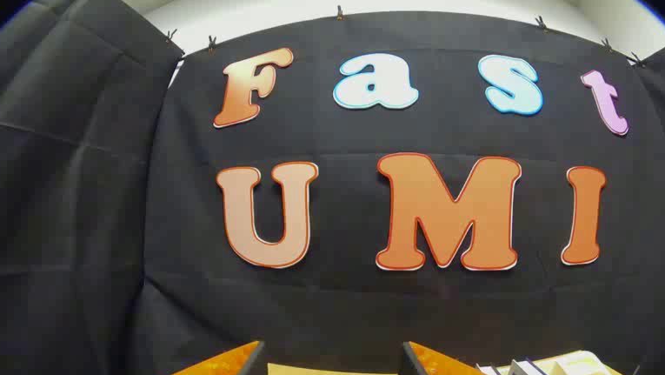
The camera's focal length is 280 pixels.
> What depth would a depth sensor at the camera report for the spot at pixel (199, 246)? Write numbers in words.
eighty-three centimetres
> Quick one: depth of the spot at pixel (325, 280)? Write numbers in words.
seventy-two centimetres
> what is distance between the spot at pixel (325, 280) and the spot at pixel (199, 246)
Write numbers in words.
forty-five centimetres
